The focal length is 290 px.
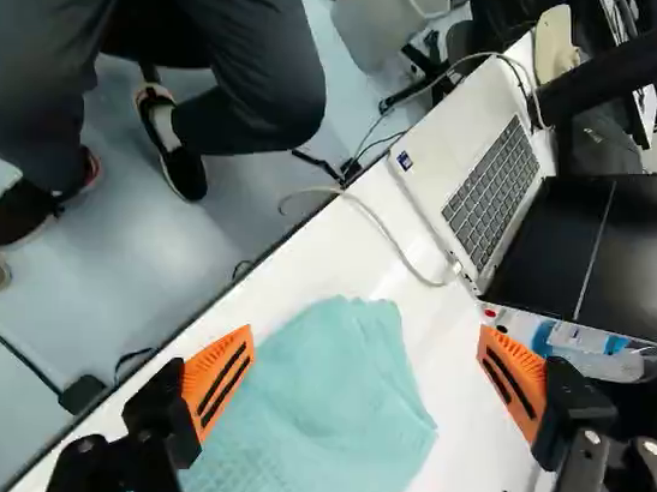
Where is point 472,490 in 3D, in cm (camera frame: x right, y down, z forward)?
(17.9, 30.5, 31.5)

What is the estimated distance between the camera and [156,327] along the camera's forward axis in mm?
853

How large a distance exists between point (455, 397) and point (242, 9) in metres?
0.590

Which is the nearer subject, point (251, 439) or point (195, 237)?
point (251, 439)

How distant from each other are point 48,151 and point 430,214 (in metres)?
0.578

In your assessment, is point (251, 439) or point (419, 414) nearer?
point (251, 439)

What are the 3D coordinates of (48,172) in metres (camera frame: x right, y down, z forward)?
(-0.490, -0.128, 0.563)

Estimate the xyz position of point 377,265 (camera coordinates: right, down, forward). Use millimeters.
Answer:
(51, 21, 292)

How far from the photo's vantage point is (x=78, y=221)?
2.682ft

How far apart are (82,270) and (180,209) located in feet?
0.942

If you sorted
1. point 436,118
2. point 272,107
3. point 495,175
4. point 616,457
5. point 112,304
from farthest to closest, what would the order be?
1. point 112,304
2. point 272,107
3. point 495,175
4. point 436,118
5. point 616,457

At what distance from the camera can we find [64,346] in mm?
763

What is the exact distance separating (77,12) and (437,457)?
67.5 cm

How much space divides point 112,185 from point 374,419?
93.7 centimetres

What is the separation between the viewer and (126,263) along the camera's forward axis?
849 mm

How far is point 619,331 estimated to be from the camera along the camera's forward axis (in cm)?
25.2

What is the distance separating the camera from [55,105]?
40.3cm

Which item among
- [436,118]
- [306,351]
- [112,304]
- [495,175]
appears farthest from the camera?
[112,304]

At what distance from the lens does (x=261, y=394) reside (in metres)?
0.197

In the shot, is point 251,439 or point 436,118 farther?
point 436,118

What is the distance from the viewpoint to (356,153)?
1.272m

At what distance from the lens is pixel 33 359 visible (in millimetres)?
732

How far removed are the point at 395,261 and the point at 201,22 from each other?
44.2cm
